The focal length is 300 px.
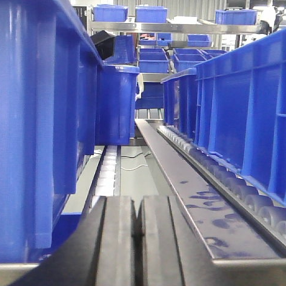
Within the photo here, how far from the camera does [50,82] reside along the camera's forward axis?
19.8cm

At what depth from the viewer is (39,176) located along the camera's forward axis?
202 millimetres

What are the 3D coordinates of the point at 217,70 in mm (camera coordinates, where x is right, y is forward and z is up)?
(118, 474, 115)

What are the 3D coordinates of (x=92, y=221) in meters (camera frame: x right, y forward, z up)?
(-0.015, 0.092, -0.024)

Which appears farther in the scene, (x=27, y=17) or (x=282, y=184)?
(x=282, y=184)

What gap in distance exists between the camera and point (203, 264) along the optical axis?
0.246ft

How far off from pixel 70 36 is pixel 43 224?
15.8cm

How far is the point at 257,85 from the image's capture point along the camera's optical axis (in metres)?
0.34

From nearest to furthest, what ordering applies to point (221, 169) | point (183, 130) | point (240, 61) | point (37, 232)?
point (37, 232) < point (240, 61) < point (221, 169) < point (183, 130)

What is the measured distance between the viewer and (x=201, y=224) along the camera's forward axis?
26.3cm

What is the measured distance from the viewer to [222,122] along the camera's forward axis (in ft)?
1.55

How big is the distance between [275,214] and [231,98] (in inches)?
7.94

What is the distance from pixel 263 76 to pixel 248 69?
4.4 cm

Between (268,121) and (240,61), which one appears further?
(240,61)

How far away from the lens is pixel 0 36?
0.526 ft

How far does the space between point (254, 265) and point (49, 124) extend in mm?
162

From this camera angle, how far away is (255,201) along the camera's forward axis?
0.32m
